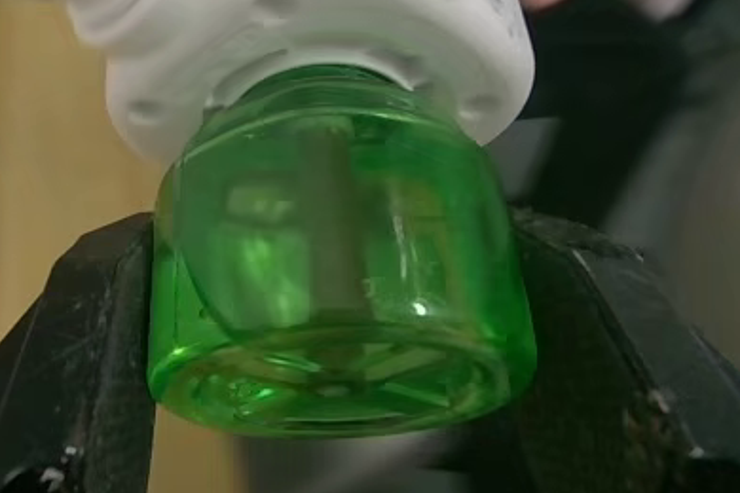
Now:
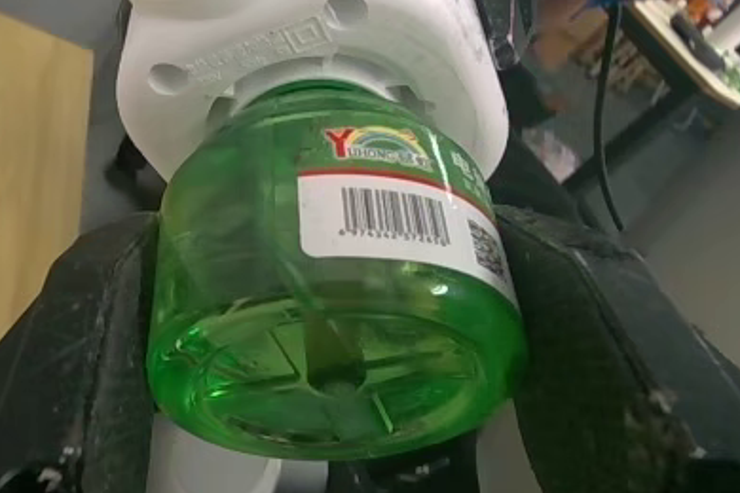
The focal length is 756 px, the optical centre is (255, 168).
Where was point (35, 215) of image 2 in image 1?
[133, 181]
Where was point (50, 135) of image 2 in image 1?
hidden
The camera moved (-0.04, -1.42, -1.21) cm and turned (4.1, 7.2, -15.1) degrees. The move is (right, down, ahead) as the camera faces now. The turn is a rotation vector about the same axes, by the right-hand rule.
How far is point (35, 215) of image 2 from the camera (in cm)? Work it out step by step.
Same point in image 1: (133, 181)
Lens distortion: small
With the camera's turn undone = (133, 181) rotated by (-4.1, -7.2, 15.1) degrees = (27, 190)
Parallax in y = 190 - 215 = -25 px
Pixels from centre = 190 - 168 = 22 px
Depth = (focal length · move down - pixels from centre · move ahead) / parallax = (756 · (-1.42) - 22 · (-1.21)) / (-25) = (-1073.52 - (-26.62)) / (-25) = -1046.9 / (-25) = 41.9 cm
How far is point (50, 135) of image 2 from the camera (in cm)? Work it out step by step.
Same point in image 1: hidden, so can't triangulate
Depth by eye ≈ 47.4 cm
